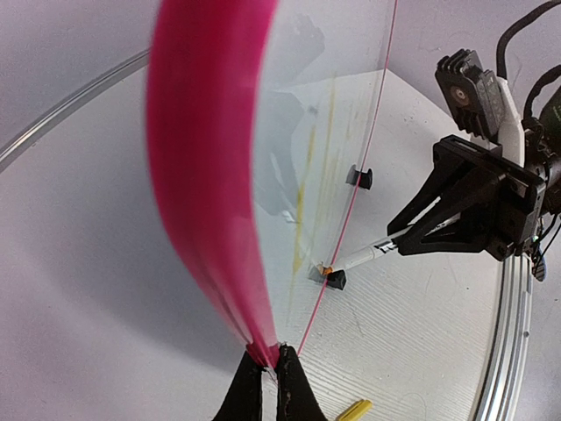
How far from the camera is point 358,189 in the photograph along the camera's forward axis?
40.3cm

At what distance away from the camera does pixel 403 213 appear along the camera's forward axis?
0.192 m

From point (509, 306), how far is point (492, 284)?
0.180ft

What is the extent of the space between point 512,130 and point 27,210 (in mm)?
465

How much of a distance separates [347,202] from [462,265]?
0.219 m

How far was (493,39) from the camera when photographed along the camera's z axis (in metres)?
0.455

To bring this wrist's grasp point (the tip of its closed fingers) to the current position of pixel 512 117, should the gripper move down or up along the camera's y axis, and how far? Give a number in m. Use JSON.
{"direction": "up", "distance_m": 0.109}

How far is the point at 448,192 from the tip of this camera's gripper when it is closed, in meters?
0.158

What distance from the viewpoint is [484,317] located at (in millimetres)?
359

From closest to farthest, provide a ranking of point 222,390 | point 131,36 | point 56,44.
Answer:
point 222,390, point 56,44, point 131,36

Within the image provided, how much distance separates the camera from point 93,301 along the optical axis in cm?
24.8

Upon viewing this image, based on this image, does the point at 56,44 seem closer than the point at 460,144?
No

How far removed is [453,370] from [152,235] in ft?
1.356

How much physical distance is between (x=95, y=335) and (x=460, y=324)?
17.79 inches

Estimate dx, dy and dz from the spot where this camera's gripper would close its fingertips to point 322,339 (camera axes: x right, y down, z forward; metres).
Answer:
(0.051, 0.090, 0.196)

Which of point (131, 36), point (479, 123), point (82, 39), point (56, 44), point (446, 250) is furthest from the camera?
point (131, 36)

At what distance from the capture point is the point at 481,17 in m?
0.440

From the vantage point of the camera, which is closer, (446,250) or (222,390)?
(446,250)

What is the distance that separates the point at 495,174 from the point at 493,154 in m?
0.031

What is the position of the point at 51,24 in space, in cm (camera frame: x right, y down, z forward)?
(-29.6, -24.1, 26.9)

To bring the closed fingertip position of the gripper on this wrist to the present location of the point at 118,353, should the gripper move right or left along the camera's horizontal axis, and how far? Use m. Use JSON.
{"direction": "left", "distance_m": 0.145}

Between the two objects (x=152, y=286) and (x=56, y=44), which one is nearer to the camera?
(x=152, y=286)

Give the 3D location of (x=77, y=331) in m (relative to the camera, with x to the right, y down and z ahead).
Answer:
(-0.189, 0.122, 0.228)

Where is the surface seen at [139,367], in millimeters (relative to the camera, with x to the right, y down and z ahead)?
(-124, 151, 231)

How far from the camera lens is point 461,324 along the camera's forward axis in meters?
0.342

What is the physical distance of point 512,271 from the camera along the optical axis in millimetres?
414

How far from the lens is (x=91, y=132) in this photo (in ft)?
1.110
